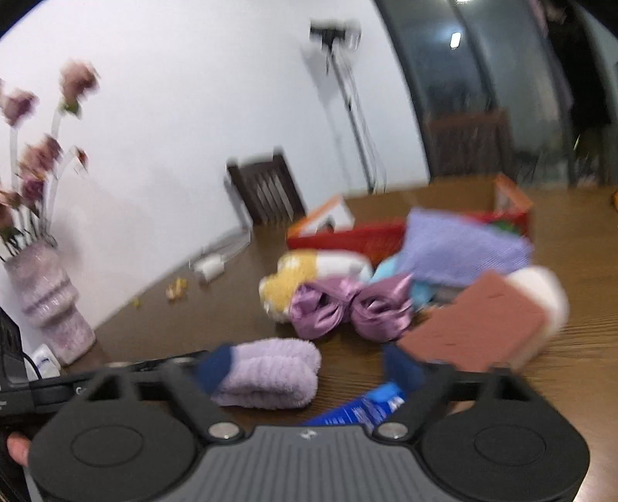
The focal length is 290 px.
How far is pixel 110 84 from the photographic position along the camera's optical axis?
509 millimetres

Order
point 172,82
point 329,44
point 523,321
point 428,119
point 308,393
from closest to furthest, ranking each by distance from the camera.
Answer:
point 523,321
point 308,393
point 172,82
point 428,119
point 329,44

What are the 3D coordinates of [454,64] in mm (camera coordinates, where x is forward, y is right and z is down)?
(1341, 976, -1452)

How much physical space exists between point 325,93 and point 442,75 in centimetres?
83.6

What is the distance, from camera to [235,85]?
975 millimetres

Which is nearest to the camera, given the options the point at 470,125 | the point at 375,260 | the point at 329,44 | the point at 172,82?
the point at 375,260

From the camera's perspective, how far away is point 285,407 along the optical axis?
0.687 ft

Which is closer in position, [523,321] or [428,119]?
[523,321]

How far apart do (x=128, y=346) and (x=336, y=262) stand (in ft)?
1.173

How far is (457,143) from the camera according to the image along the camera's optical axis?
1058 millimetres

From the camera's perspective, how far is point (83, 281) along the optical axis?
510 millimetres

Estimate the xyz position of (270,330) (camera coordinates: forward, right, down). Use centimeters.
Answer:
(32.6, -4.5, 5.9)

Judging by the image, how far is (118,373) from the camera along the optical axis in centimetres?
7.6

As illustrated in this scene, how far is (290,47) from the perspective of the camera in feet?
4.576

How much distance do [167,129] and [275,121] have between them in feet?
2.189

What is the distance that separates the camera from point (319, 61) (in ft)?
5.121

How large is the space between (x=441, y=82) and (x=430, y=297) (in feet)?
6.436

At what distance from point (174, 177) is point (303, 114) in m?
1.053

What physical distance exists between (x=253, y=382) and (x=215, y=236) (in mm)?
784

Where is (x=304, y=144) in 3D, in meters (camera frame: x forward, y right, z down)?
(1.489, -0.031, -0.757)

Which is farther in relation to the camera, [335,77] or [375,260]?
[335,77]

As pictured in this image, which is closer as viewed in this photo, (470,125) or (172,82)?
(172,82)

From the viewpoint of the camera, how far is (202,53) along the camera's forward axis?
79.6 centimetres
